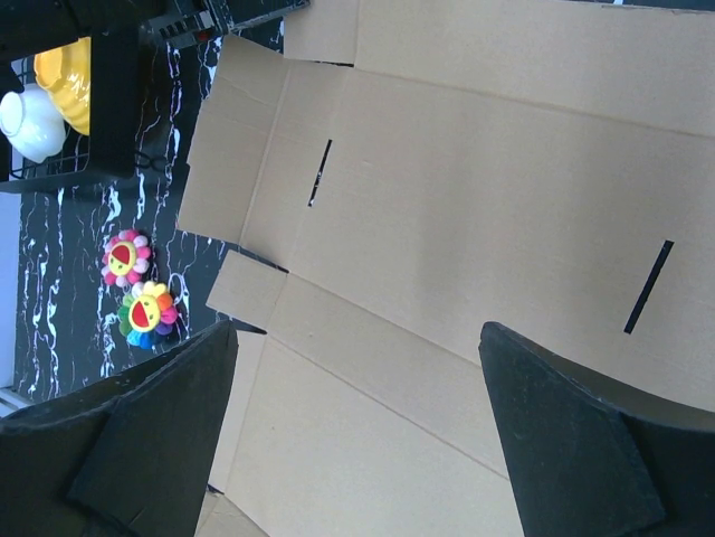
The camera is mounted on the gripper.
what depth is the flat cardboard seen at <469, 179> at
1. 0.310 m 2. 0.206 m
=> 1
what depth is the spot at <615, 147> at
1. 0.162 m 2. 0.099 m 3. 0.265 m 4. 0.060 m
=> 3
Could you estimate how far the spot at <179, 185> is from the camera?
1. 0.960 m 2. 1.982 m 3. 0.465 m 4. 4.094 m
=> 3
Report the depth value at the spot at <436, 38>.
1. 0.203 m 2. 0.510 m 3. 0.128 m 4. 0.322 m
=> 4
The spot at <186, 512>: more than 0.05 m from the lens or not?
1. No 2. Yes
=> 2
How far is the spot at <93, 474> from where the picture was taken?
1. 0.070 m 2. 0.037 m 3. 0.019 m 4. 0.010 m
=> 1
